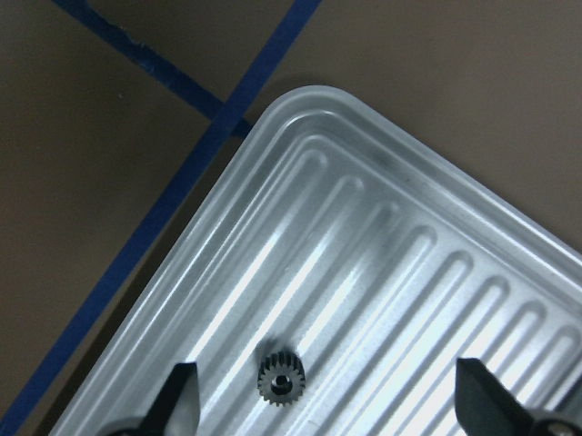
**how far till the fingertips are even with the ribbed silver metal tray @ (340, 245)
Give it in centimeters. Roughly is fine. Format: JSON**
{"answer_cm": 3}

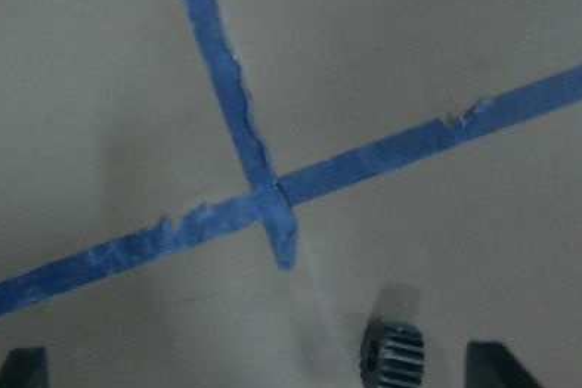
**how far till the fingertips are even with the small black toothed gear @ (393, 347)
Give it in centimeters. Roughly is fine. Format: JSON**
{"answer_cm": 4}

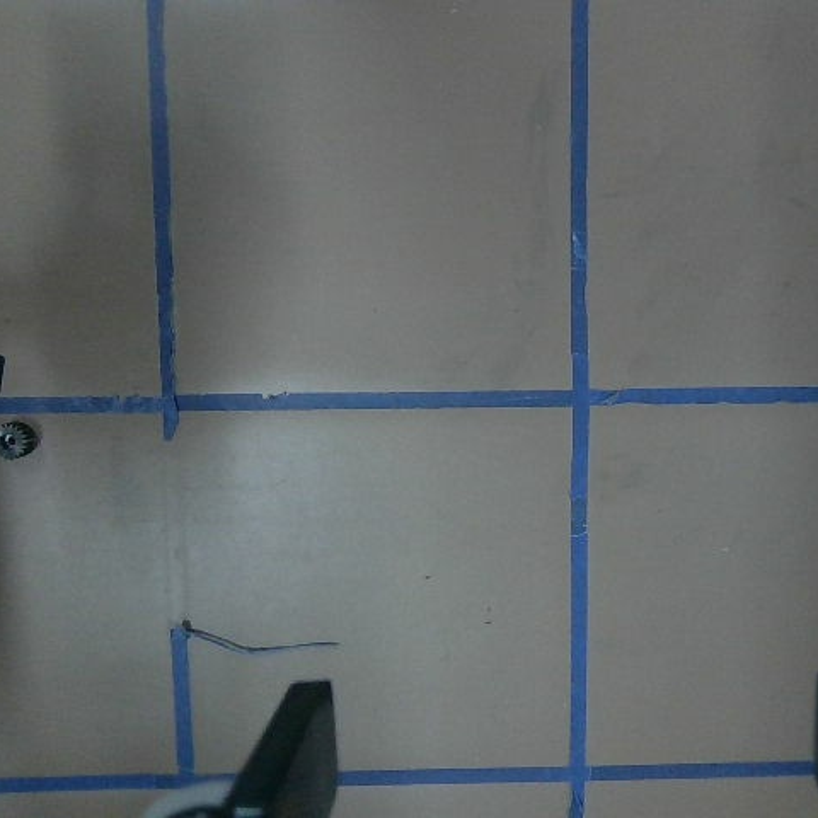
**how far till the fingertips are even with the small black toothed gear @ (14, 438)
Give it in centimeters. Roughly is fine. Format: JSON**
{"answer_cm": 31}

